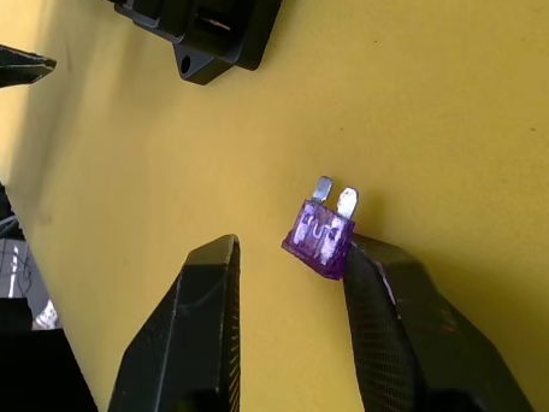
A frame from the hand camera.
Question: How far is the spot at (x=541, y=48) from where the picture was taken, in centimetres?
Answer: 8.2

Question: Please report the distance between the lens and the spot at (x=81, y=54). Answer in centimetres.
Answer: 23.5

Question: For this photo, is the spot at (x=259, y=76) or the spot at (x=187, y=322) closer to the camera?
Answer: spot at (x=187, y=322)

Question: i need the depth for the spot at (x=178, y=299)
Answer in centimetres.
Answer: 7.2

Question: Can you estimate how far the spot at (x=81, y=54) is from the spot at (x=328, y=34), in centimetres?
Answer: 16.6

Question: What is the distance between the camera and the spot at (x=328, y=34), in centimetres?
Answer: 11.7

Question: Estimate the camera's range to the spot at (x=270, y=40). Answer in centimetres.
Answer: 13.4

